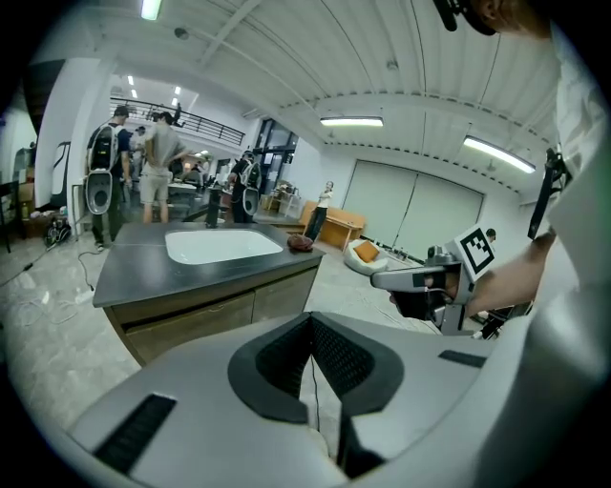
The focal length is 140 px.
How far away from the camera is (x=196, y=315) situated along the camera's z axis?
0.908ft

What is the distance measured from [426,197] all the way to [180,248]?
407.6 centimetres

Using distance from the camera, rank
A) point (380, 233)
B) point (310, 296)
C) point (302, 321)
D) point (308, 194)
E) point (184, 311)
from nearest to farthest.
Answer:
1. point (302, 321)
2. point (184, 311)
3. point (310, 296)
4. point (380, 233)
5. point (308, 194)

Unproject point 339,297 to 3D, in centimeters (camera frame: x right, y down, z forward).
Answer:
(36.7, 63.3, 160.1)

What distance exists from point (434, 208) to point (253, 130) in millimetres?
7070

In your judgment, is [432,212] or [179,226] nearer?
[179,226]

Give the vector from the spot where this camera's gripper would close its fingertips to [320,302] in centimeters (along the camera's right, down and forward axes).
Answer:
(12.1, 56.0, 131.9)

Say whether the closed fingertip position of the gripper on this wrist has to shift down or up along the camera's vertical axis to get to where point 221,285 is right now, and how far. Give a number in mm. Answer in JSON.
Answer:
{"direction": "down", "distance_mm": 47}

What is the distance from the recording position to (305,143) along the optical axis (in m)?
4.354

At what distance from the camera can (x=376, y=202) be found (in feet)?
11.170

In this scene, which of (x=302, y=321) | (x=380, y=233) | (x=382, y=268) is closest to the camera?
(x=302, y=321)

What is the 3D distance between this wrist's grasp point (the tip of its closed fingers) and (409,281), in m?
0.169

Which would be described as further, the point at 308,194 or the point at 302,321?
the point at 308,194

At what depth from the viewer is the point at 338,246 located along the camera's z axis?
11.863 ft

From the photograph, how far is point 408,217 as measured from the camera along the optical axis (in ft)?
9.842

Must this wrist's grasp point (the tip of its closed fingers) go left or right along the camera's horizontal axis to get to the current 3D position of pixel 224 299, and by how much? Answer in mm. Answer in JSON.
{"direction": "left", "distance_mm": 225}

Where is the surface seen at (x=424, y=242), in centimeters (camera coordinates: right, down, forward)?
(268.2, -2.0, 281.6)

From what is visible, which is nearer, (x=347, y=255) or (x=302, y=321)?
(x=302, y=321)

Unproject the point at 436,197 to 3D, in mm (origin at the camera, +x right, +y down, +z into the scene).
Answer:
(2948, -1048, 2588)

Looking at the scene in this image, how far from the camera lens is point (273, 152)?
17.318ft

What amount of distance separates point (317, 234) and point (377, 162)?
2.482 metres

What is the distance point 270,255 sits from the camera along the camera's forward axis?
507 millimetres

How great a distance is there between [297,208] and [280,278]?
423.7 cm

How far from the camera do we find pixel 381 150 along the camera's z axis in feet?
10.294

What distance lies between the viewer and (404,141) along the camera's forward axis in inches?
93.69

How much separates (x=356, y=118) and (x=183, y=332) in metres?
2.916

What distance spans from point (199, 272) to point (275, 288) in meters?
0.271
